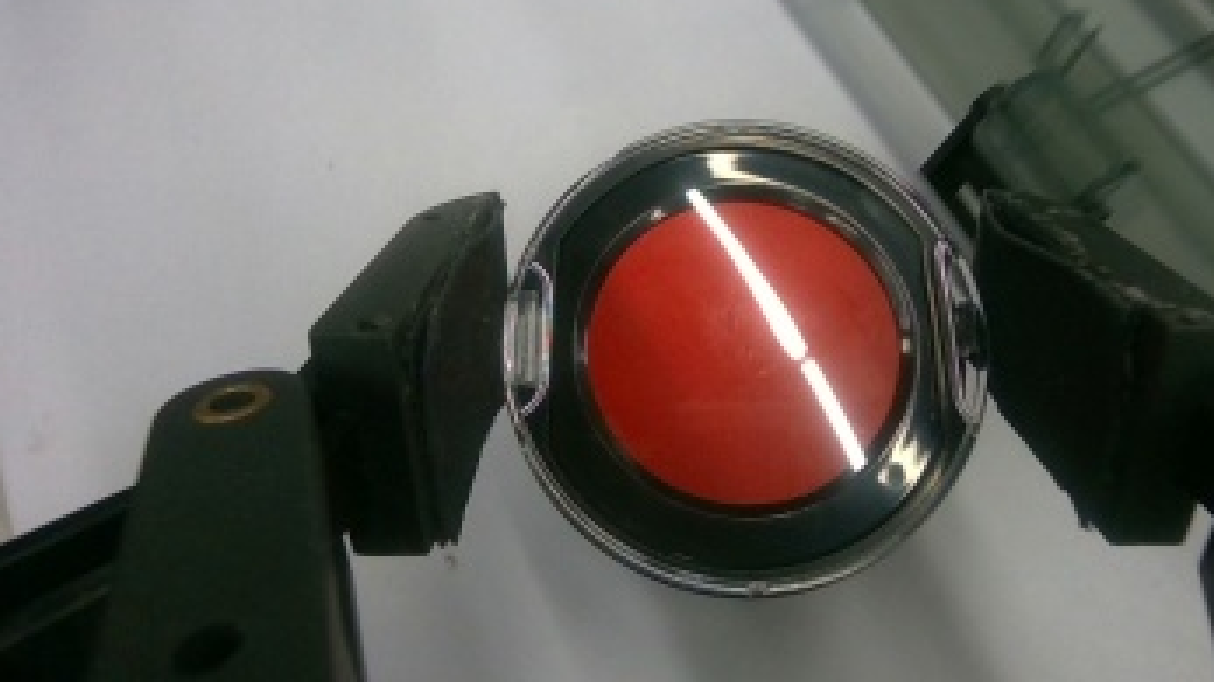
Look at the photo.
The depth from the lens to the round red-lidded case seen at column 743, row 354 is 9 centimetres.
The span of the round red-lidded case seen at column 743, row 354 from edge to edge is 5 centimetres.
